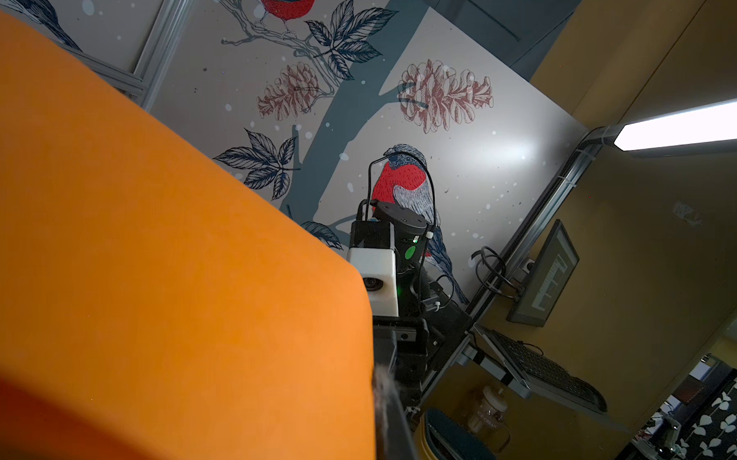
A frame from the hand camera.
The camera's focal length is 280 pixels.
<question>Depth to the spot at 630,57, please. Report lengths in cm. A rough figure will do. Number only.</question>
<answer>75</answer>
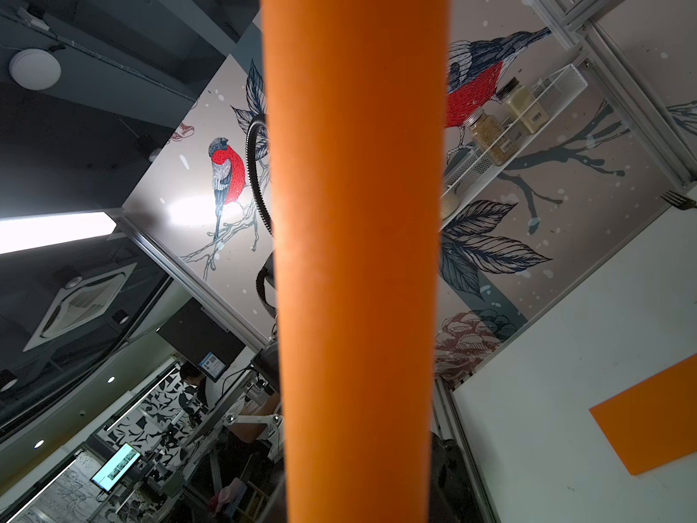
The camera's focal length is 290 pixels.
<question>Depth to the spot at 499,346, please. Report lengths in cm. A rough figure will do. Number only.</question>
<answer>80</answer>
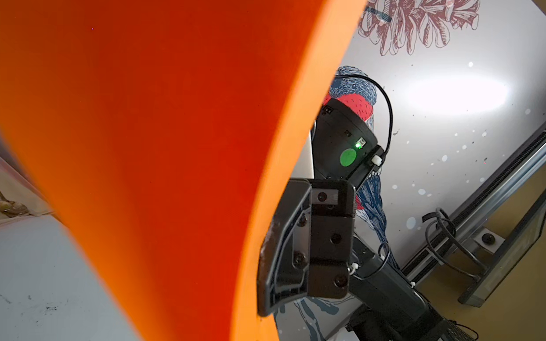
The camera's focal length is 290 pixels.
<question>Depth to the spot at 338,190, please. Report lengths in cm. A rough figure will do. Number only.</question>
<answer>20</answer>
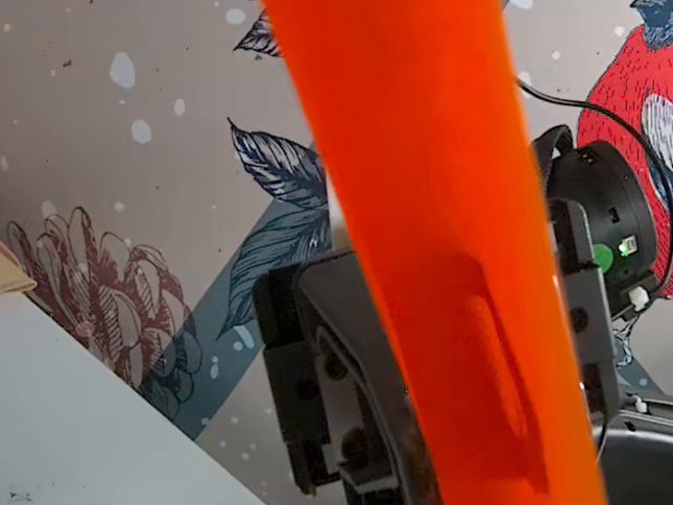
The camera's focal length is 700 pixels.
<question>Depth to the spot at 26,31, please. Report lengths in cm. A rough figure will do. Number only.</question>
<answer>78</answer>
